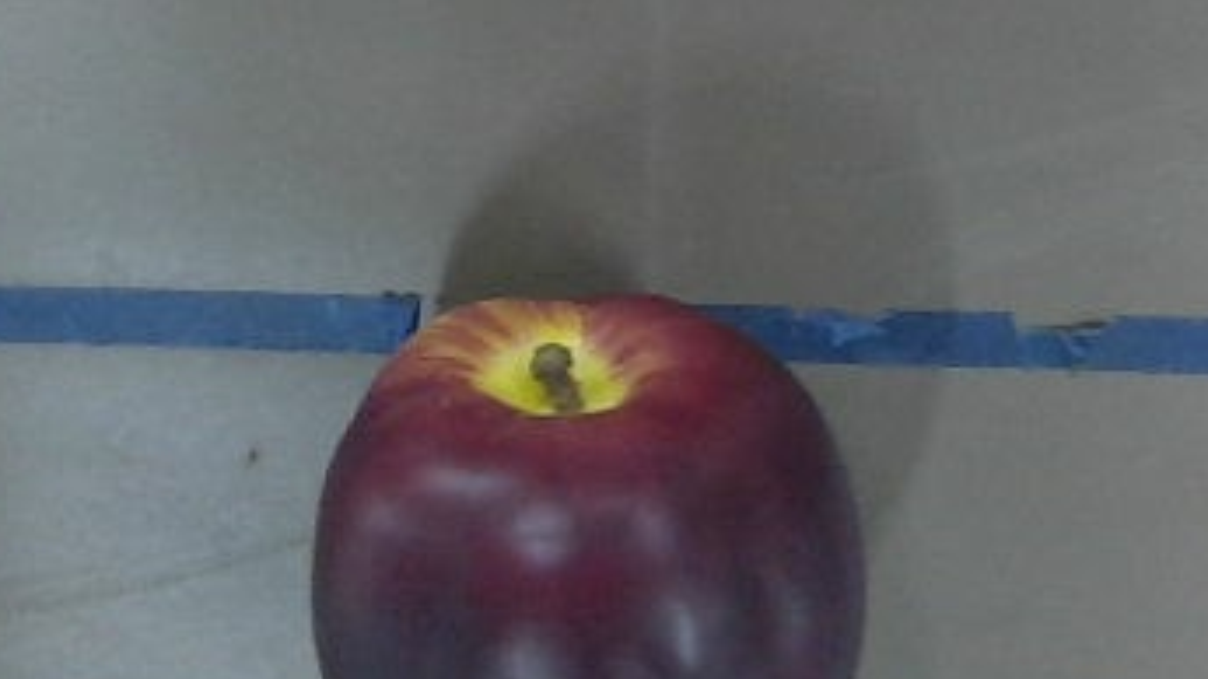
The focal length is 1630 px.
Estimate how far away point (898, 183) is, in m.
0.256
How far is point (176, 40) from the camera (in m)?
0.249
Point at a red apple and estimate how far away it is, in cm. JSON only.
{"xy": [589, 561], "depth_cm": 20.3}
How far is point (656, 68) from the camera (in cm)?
25.0
